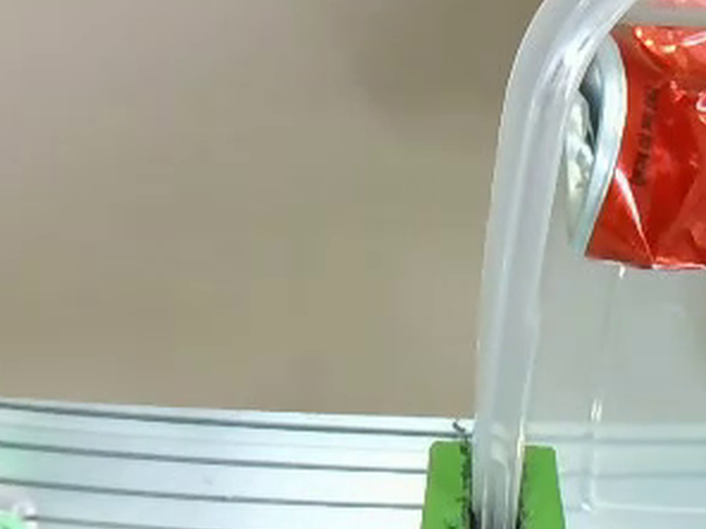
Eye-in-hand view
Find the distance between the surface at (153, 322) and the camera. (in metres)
Its depth is about 0.355 metres.
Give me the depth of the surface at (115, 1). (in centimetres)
Roughly 31.1 centimetres from the viewpoint.
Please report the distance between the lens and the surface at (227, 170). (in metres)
Estimated at 0.343 metres.
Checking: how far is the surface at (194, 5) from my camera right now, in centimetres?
About 31.9 centimetres from the camera.
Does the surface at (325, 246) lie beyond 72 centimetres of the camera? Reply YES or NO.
NO.
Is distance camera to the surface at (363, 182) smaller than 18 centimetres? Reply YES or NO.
NO.
